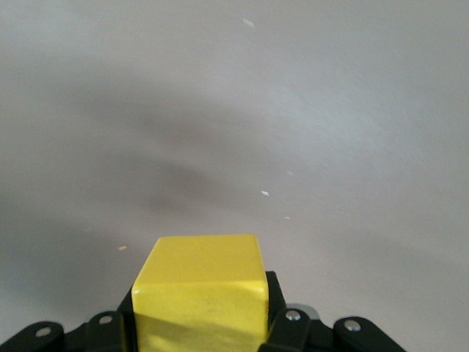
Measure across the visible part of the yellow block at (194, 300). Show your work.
True size ≈ 4.9 cm
Edge pixels: (133, 300), (267, 300)
Apparent size = 267 − 133 = 134 px
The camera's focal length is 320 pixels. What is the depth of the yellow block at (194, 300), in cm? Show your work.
Depth = focal length × true size / apparent size = 320 × 4.9 / 134 = 11.7 cm
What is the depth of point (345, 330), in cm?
10.4
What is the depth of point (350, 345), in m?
0.098
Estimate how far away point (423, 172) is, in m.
0.321
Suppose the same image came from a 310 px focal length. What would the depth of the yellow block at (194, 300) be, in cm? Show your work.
Depth = focal length × true size / apparent size = 310 × 4.9 / 134 = 11.3 cm
